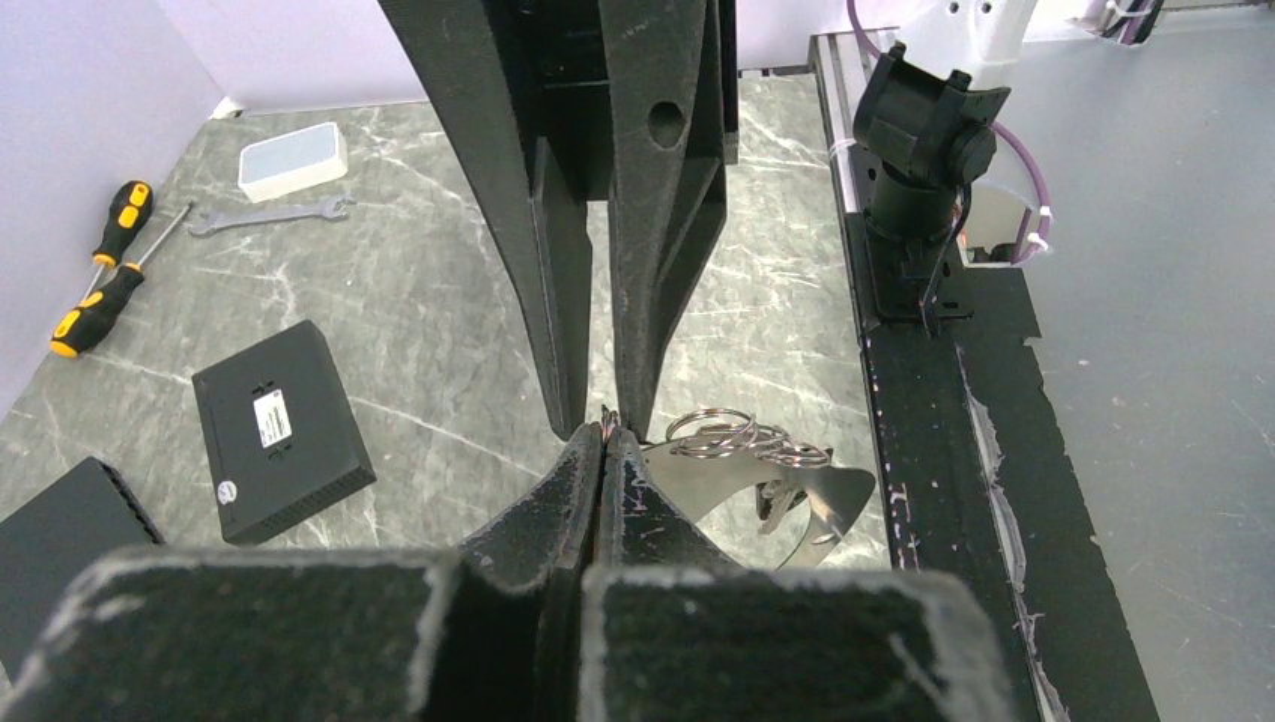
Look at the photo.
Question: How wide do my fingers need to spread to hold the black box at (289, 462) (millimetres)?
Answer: about 104 millimetres

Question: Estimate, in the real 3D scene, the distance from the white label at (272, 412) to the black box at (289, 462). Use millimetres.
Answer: about 50 millimetres

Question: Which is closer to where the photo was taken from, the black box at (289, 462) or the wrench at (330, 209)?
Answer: the black box

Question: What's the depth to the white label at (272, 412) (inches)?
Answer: about 19.0 inches

